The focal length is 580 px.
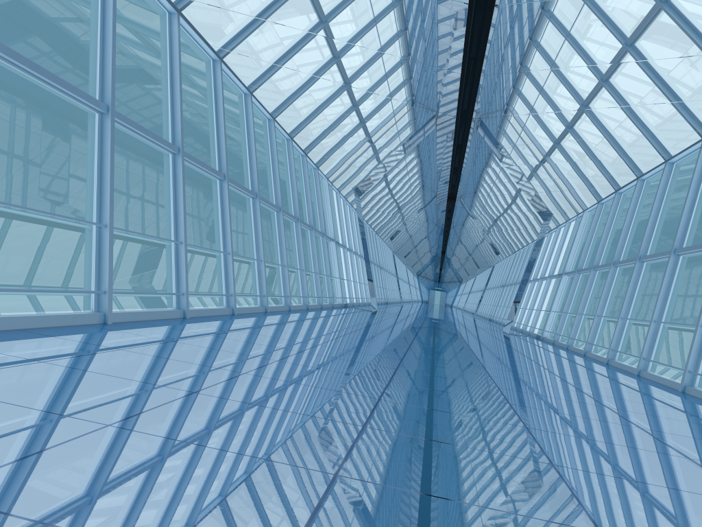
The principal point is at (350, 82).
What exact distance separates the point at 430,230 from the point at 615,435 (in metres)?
23.1

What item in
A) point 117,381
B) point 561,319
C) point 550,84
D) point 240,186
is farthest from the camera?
point 561,319

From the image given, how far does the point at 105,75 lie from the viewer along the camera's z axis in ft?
22.6

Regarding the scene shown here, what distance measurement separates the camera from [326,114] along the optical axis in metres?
12.5

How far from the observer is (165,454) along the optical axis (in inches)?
88.9

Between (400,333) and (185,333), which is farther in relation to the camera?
(400,333)

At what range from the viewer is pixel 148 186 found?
1331 inches

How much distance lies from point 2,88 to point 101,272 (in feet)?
145

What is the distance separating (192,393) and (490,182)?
1236 centimetres

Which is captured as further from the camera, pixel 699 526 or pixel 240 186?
pixel 240 186

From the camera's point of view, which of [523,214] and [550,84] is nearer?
[550,84]

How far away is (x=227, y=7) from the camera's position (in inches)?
333

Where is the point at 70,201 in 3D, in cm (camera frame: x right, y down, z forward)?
(-1783, 756, 3695)

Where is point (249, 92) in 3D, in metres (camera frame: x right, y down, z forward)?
(-2.29, 0.24, 13.03)

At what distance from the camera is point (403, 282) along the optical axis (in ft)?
188

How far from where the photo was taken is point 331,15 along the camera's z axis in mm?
7377

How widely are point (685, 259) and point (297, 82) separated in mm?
23842

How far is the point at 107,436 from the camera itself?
2370 mm

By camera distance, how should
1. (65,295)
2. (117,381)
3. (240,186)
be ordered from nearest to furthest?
(117,381) < (240,186) < (65,295)

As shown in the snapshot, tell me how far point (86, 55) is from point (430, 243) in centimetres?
2841

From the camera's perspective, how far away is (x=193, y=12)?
30.1 feet

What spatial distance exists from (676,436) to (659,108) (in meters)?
5.92

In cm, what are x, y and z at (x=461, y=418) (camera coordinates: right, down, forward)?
(73, 224, 388)
